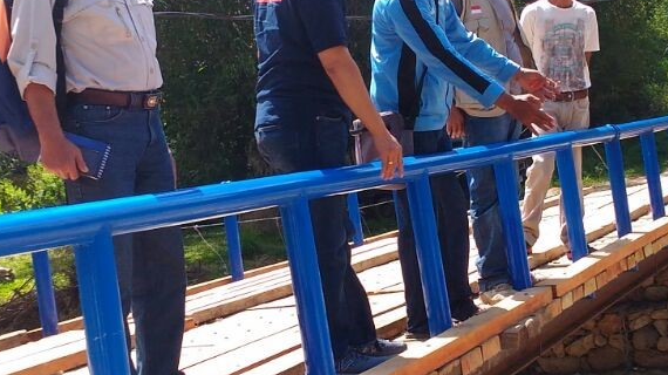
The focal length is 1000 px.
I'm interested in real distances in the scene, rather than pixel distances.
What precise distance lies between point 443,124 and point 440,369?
104 centimetres

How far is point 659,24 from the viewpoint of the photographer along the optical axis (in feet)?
80.7

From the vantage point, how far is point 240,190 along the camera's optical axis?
2748 millimetres

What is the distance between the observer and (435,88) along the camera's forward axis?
4.15 metres

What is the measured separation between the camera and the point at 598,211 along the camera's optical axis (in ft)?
28.2

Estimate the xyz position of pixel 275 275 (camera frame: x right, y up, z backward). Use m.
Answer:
(-0.37, -0.57, -6.51)

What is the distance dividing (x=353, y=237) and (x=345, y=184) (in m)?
2.91

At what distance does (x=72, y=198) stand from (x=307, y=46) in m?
0.94

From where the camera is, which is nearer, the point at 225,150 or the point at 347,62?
the point at 347,62

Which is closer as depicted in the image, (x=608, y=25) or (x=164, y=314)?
(x=164, y=314)

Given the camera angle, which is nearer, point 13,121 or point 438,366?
point 13,121

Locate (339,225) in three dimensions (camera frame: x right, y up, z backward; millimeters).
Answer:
(18, -126, -3337)

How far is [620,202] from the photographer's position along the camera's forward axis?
6071mm

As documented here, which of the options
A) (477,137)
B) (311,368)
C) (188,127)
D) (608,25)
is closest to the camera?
(311,368)

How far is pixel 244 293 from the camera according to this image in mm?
5602

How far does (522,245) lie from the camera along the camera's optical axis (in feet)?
15.5

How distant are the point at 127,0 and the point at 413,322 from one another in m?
1.78

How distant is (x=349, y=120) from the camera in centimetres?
366

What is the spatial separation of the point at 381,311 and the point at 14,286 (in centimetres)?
1266

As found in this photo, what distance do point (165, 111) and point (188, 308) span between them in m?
11.8

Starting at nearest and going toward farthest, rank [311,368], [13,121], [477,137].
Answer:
1. [13,121]
2. [311,368]
3. [477,137]

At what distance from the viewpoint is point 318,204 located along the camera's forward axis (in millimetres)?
3296

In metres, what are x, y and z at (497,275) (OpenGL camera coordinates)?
(0.80, -0.43, -4.91)
